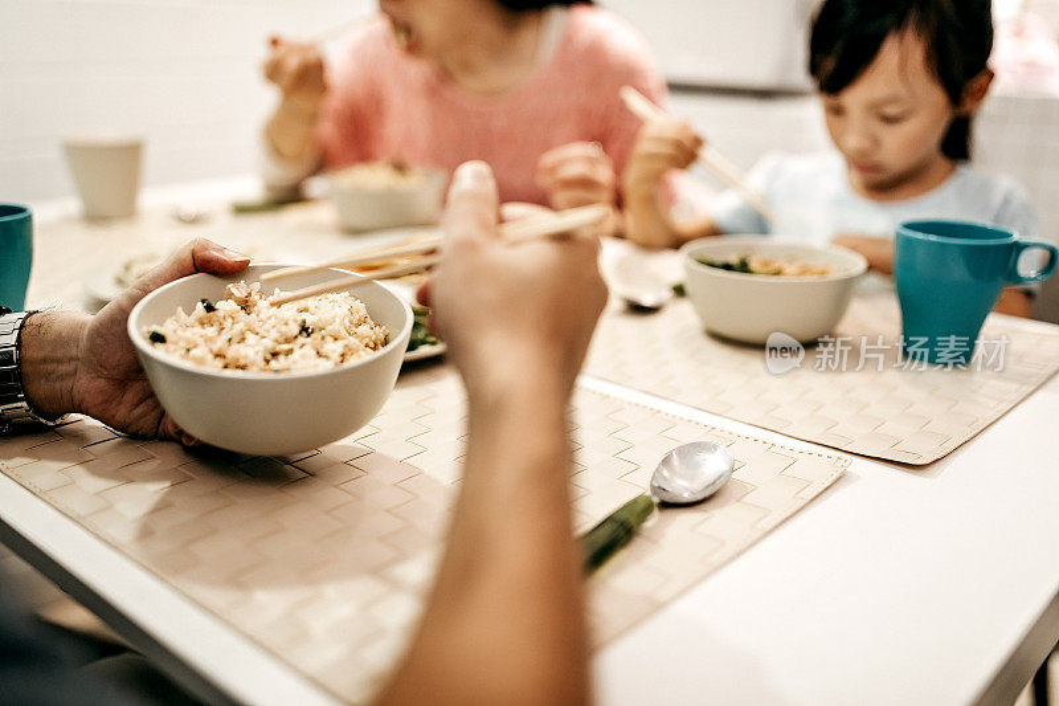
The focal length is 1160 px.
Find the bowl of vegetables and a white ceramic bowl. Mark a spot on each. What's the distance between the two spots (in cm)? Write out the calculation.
Bowl of vegetables: pixel (769, 286), depth ~ 86.3 cm
White ceramic bowl: pixel (269, 394), depth ~ 61.7 cm
Offset in the image plane ~ 32.5 cm
Depth offset = 86.3 - 61.7 = 24.6 cm
Distance = sqrt(offset in the image plane**2 + depth offset**2) = sqrt(32.5**2 + 24.6**2) = 40.8 cm
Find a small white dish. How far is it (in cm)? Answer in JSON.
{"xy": [385, 196], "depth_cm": 120.7}
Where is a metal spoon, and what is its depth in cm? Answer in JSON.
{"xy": [667, 489], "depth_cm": 65.7}
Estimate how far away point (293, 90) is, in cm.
139.3
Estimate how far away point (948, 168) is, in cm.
122.7
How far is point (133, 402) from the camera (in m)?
0.72
